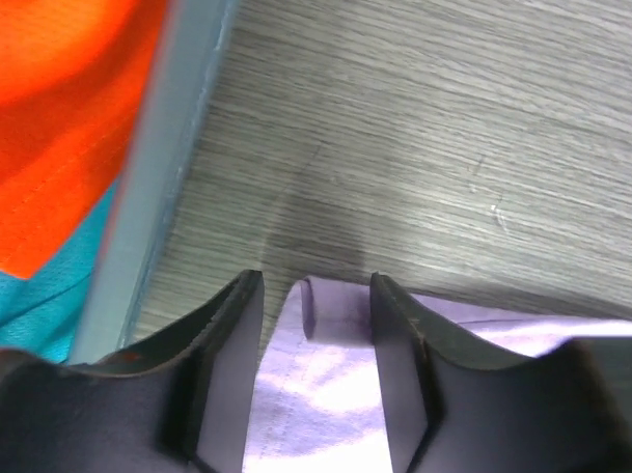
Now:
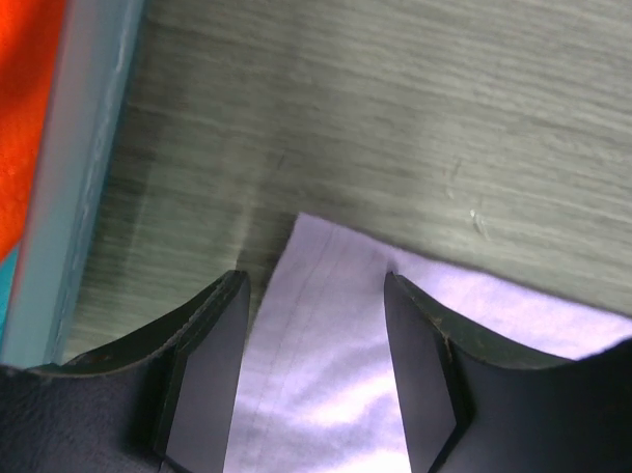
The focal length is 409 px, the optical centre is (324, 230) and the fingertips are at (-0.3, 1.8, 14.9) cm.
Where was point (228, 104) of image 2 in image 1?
[270, 97]
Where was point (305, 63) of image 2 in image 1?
[343, 62]
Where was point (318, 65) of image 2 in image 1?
[354, 64]
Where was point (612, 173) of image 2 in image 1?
[627, 174]
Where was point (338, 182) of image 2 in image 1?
[368, 173]
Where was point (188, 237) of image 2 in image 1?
[226, 220]
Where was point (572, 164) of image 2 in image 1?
[588, 164]
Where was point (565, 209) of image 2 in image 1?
[580, 206]
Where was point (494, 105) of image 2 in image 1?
[517, 106]
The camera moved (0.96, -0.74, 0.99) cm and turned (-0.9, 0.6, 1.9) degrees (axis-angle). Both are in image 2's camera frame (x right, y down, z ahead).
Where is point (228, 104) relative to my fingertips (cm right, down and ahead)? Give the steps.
Same point in image 1: (270, 97)
Lens distortion: small
Without the rotation = (270, 97) rotated by (0.9, -0.6, -1.9) degrees = (261, 92)
Parallax in x = 261 - 228 = 33 px
Pixels from centre = 261 - 324 = -63 px
Depth = (focal length * move right - pixels from centre * move ahead) / parallax = (409 * 0.96 - (-63) * 0.99) / 33 = (392.64 - (-62.37)) / 33 = 455.01 / 33 = 13.8 cm
Right of the camera = (x - centre x) * depth / focal length = (228 - 324) * 13.8 / 409 = -3.2 cm
Down from the camera = (y - centre y) * depth / focal length = (104 - 230) * 13.8 / 409 = -4.3 cm
From the fingertips = (right, down, depth) - fingertips = (-3.2, -4.3, 13.8) - (-0.3, 1.8, 14.9) = (-2.9, -6.1, -1.1) cm
Between the fingers? no
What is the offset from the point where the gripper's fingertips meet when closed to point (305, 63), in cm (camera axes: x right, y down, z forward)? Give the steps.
Same point in image 1: (343, 62)
Lens distortion: small
Without the rotation = (343, 62) rotated by (0.9, -0.6, -1.9) degrees = (333, 54)
Parallax in x = 333 - 305 = 28 px
Pixels from centre = 333 - 324 = 9 px
Depth = (focal length * move right - pixels from centre * move ahead) / parallax = (409 * 0.96 - 9 * 0.99) / 28 = (392.64 - 8.91) / 28 = 383.73 / 28 = 13.7 cm
Right of the camera = (x - centre x) * depth / focal length = (305 - 324) * 13.7 / 409 = -0.6 cm
Down from the camera = (y - centre y) * depth / focal length = (63 - 230) * 13.7 / 409 = -5.6 cm
From the fingertips = (right, down, depth) - fingertips = (-0.6, -5.6, 13.7) - (-0.3, 1.8, 14.9) = (-0.3, -7.4, -1.2) cm
Between the fingers? no
